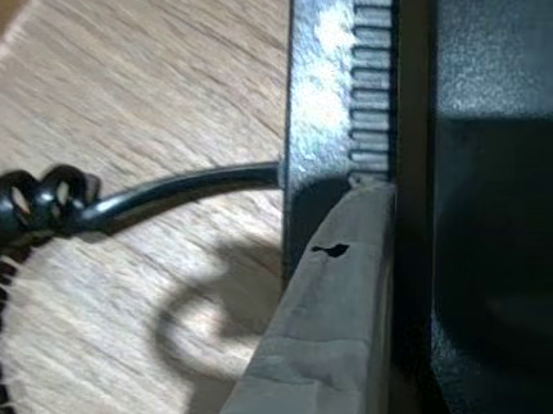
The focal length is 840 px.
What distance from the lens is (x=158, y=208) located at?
0.218 meters

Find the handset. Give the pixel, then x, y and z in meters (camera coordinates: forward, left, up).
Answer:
[526,39], at (0.094, -0.029, 0.020)

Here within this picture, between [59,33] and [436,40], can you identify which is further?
[59,33]

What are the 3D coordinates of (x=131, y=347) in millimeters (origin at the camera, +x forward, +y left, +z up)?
(217, 34, -35)

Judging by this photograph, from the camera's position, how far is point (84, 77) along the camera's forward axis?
0.222 meters

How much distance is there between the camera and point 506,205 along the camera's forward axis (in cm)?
9.2

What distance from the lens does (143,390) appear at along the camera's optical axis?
0.708 ft

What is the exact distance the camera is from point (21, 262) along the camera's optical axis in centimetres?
21.9

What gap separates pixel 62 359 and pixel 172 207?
0.150 ft

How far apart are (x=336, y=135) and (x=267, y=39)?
63mm

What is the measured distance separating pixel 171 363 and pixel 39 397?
0.032 meters

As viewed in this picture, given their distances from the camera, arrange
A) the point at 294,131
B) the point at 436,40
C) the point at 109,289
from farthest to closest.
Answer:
the point at 109,289
the point at 294,131
the point at 436,40

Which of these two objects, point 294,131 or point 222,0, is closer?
point 294,131

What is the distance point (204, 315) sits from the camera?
8.51 inches

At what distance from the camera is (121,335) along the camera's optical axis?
0.217 meters

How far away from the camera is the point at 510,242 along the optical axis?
9.1 centimetres

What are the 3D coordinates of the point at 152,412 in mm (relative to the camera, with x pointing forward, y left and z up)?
(215, 30, -51)

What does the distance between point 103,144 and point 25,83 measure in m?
0.024
